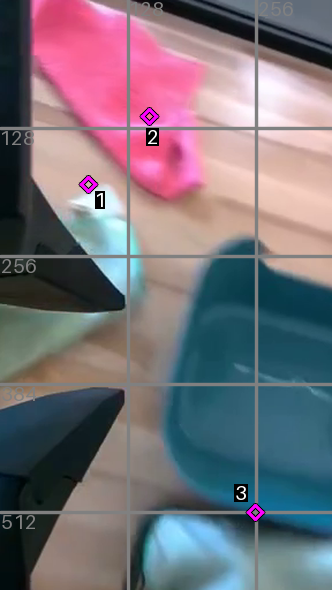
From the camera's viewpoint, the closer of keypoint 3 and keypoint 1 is keypoint 3.
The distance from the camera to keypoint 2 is 42.1 centimeters.
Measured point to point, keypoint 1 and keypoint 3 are 34.9 centimeters apart.
